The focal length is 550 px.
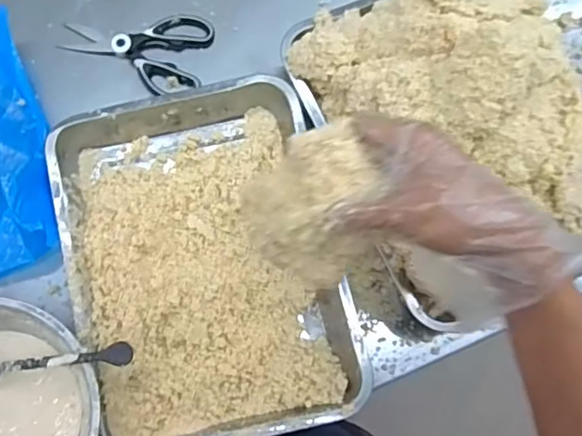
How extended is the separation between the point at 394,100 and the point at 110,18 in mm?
383

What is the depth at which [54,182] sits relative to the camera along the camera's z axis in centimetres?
57.6

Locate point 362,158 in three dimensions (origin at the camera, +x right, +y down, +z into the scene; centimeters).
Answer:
(4.6, -4.0, 39.2)

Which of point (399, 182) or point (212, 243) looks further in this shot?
point (212, 243)

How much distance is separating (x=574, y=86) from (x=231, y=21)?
38.7 cm

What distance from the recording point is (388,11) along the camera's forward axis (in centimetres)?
61.1

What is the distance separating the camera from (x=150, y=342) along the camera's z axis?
0.548 meters

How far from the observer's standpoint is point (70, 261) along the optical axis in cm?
55.2

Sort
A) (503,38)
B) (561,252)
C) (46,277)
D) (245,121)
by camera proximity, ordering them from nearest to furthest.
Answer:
(561,252) < (503,38) < (46,277) < (245,121)

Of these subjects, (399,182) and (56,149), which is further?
(56,149)

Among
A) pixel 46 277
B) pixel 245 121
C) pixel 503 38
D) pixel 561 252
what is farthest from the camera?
pixel 245 121

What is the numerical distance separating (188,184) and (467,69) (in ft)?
1.004

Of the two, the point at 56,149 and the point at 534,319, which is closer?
the point at 534,319

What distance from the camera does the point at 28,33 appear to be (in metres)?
0.653

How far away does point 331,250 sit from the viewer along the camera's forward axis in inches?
16.57

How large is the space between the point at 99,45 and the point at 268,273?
1.153 feet

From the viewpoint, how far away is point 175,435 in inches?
20.77

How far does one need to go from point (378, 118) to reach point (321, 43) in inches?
10.68

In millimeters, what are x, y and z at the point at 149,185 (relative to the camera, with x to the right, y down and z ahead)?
(-165, -37, 615)

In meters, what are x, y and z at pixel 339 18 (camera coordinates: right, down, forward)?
(0.049, -0.223, 0.657)

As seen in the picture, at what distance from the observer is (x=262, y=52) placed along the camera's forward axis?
2.303 ft

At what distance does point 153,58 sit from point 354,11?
241 mm

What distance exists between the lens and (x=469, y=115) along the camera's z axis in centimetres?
53.6
